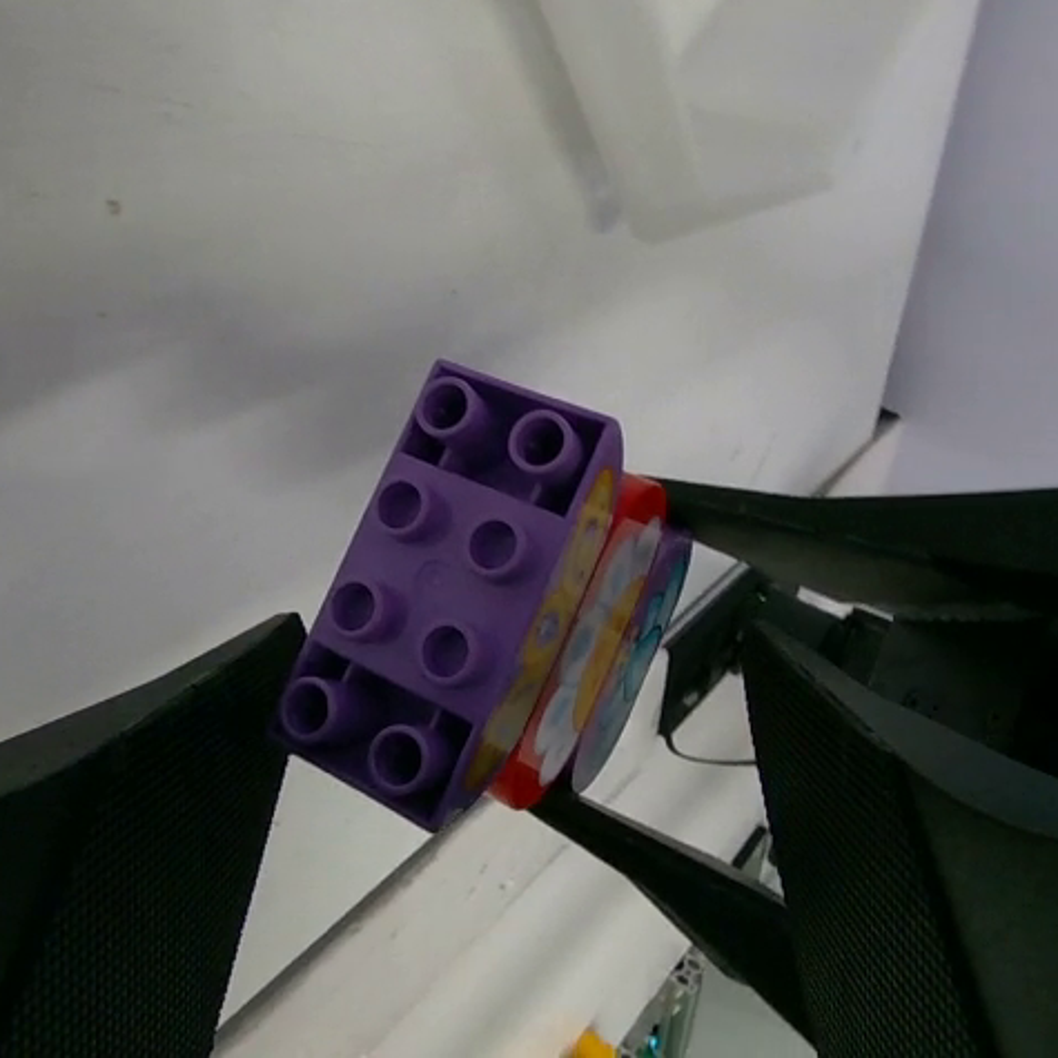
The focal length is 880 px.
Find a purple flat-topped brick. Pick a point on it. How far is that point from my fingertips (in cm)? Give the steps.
Where the fingertips would meet: pixel (521, 632), depth ~ 14.9 cm
Purple flat-topped brick: pixel (502, 473), depth ~ 12.9 cm
Forward = object depth - fingertip depth = 12.9 - 14.9 = -2.0 cm
Right of the fingertips ~ -0.2 cm
Down from the fingertips ~ -2.6 cm
Distance = sqrt(forward**2 + right**2 + down**2) = sqrt((-2.0)**2 + (-0.2)**2 + (-2.6)**2) = 3.3 cm
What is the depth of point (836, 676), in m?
0.115
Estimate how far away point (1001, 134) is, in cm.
61.9
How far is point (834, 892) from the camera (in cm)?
10.1
